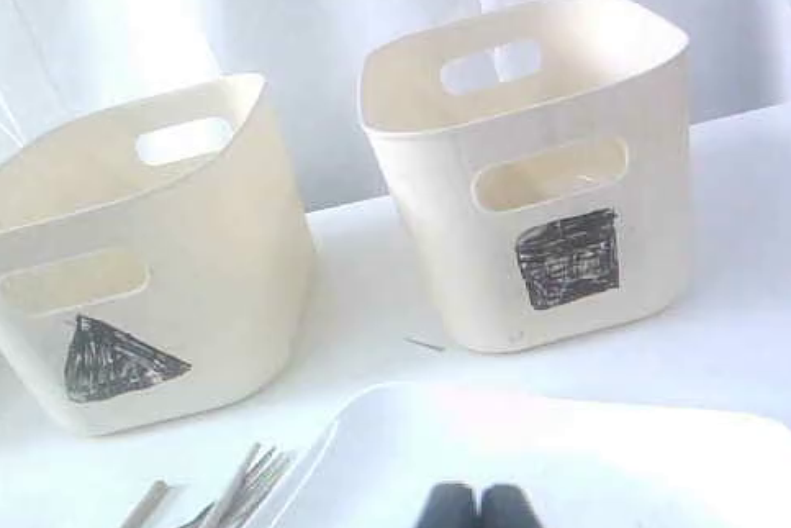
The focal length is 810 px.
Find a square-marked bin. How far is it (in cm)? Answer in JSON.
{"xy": [539, 186], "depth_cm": 55.1}
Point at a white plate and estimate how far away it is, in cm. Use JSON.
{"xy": [677, 509], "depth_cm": 30.2}
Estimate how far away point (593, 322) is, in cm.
40.9
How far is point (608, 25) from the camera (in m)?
0.496
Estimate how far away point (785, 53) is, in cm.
62.1
